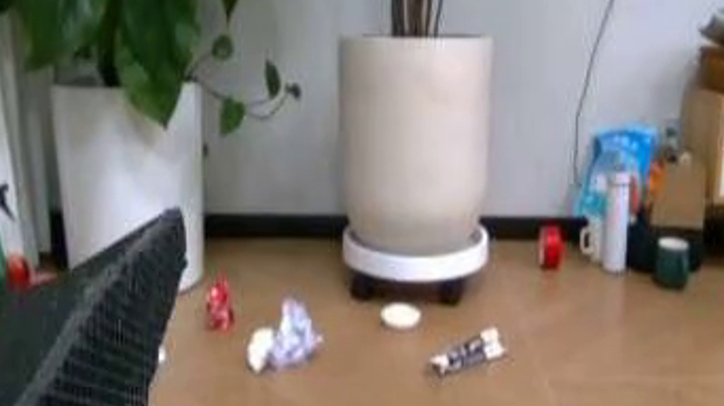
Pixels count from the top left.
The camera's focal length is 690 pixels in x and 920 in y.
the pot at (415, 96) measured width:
0.37 meters
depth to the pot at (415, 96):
1.61 meters
